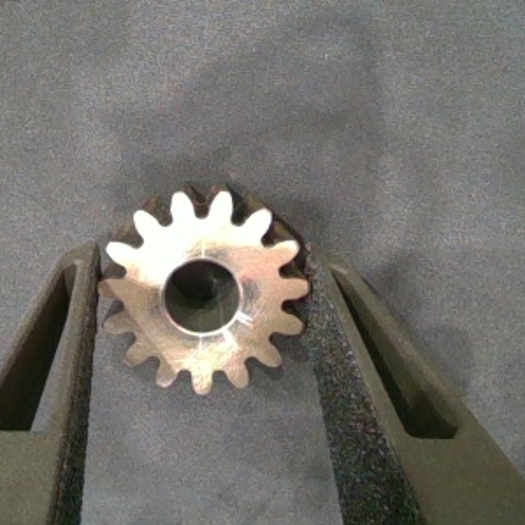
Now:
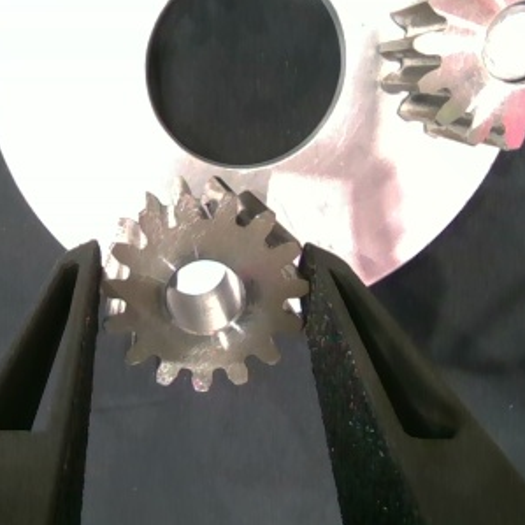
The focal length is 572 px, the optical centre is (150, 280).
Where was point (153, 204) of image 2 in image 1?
moved
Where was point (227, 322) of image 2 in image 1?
moved
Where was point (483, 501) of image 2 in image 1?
on the gripper
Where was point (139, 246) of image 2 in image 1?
moved
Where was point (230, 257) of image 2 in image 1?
moved
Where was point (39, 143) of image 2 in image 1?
out of view
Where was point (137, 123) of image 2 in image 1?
out of view
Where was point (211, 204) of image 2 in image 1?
moved
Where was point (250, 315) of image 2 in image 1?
moved
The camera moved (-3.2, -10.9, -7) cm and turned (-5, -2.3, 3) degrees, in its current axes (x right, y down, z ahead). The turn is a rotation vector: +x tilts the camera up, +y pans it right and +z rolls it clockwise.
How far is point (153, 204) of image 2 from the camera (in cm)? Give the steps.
Match in image 1: it moved, so can't triangulate
Depth by eye: about 11.2 cm
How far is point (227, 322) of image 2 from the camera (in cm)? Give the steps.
Match in image 1: it moved, so can't triangulate
Depth by eye: about 11.8 cm
